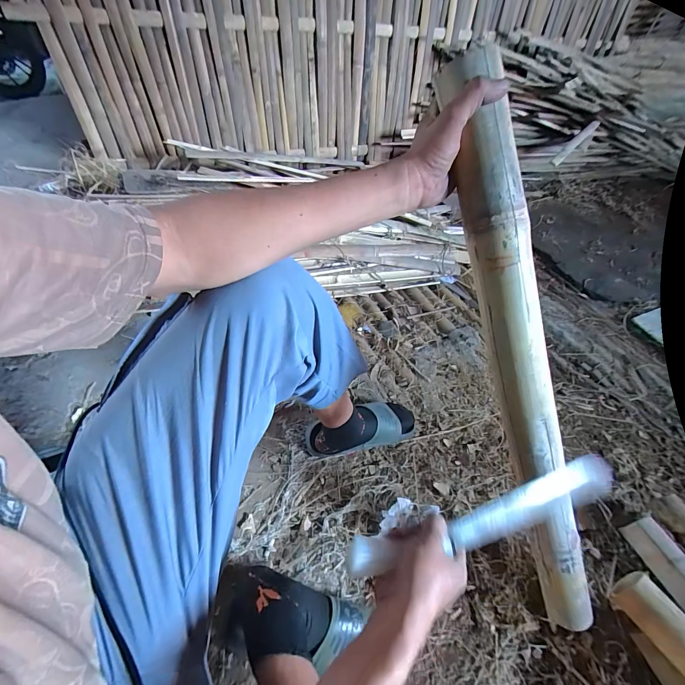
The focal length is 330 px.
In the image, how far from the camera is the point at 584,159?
2073 millimetres

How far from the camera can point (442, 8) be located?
1.39m

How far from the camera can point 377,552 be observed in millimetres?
366

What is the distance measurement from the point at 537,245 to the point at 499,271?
1426 millimetres

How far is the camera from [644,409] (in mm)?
1017

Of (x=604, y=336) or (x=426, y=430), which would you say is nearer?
(x=426, y=430)

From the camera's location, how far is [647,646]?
56.0 cm

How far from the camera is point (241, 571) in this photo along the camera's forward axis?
622 mm

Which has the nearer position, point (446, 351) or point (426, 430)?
point (426, 430)

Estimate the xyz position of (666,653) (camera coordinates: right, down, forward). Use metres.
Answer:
(0.524, 0.502, 0.532)

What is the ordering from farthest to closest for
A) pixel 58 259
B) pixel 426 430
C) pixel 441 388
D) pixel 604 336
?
pixel 604 336
pixel 441 388
pixel 426 430
pixel 58 259

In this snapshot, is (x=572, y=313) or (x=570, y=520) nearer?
(x=570, y=520)

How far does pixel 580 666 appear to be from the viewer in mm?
566

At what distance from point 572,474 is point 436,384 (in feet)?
1.64

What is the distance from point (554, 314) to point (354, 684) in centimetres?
133.0

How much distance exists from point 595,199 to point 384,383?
1982mm

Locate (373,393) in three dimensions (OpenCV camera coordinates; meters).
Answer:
(0.090, 0.147, 0.954)

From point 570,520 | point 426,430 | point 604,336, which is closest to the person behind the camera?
point 570,520

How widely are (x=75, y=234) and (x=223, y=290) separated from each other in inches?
5.46

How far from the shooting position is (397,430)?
0.83 m

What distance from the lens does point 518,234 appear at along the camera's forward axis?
0.39 metres

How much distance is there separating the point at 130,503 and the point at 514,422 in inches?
18.76

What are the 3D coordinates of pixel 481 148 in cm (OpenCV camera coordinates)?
(15.3, -21.2, 35.9)
